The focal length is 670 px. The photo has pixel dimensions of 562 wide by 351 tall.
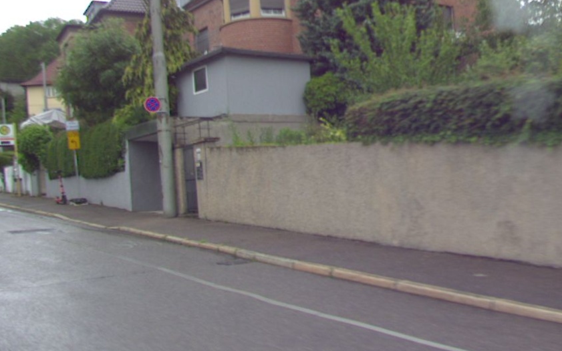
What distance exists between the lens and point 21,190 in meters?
34.1

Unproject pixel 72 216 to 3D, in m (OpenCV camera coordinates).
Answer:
(-6.66, 1.31, 23.25)

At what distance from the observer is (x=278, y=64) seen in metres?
21.6

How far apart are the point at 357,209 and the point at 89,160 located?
49.4ft

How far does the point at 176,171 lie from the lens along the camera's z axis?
19068 mm

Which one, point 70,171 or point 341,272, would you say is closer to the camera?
point 341,272

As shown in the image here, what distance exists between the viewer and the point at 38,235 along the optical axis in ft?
61.8

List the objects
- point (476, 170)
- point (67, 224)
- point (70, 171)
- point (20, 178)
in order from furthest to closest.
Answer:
point (20, 178)
point (70, 171)
point (67, 224)
point (476, 170)

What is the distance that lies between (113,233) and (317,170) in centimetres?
684

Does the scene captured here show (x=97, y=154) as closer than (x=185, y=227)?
No

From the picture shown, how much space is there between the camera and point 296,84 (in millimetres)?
21872

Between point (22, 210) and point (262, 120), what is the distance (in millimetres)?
11534

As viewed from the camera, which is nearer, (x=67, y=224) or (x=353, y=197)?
(x=353, y=197)

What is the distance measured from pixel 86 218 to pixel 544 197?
54.8ft

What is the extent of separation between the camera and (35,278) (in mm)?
11137

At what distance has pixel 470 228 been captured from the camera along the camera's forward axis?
32.8ft

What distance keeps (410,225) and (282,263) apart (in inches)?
86.5

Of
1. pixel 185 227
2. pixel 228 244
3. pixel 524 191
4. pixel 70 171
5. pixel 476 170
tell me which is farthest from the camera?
pixel 70 171

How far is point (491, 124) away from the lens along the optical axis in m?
9.67

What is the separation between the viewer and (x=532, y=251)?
9120 mm

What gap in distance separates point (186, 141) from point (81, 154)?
756cm

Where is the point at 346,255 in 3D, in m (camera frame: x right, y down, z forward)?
(1.12, 1.32, 11.32)

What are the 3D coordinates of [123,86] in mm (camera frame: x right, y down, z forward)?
(-5184, -2936, 23831)
